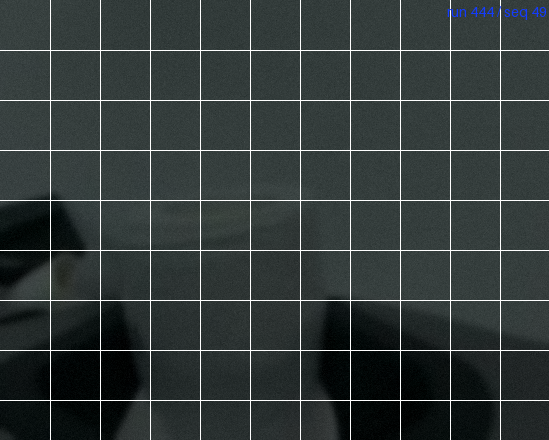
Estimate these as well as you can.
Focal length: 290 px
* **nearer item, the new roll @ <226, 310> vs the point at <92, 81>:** The new roll @ <226, 310>.
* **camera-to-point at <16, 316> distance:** 20.8 cm.
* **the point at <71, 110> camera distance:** 24.5 cm.
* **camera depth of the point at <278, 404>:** 10.6 cm.
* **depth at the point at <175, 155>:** 26.7 cm.
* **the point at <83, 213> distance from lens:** 27.8 cm.
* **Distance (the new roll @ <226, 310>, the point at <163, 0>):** 29.5 cm.
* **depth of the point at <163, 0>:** 22.0 cm.
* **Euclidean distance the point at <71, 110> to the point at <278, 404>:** 31.6 cm.
